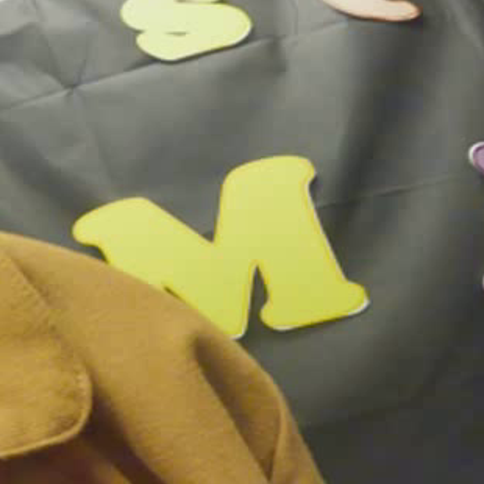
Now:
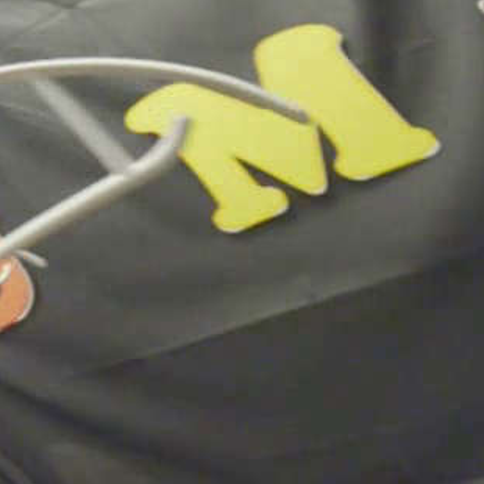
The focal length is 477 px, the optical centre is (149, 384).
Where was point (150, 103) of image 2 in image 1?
[104, 214]
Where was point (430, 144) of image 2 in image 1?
[359, 301]
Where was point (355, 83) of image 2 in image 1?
[309, 227]
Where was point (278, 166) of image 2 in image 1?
[205, 303]
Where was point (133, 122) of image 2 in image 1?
[80, 230]
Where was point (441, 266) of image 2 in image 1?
[342, 418]
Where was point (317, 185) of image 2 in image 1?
[237, 329]
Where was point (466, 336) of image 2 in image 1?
out of view
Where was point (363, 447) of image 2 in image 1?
out of view
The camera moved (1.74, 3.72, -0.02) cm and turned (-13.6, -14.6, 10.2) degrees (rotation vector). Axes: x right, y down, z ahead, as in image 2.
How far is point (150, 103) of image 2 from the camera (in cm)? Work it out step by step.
Same point in image 1: (104, 214)
Lens distortion: too large to triangulate
Depth: about 53.9 cm
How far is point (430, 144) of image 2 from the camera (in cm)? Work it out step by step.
Same point in image 1: (359, 301)
Lens distortion: too large to triangulate
Depth: about 42.6 cm
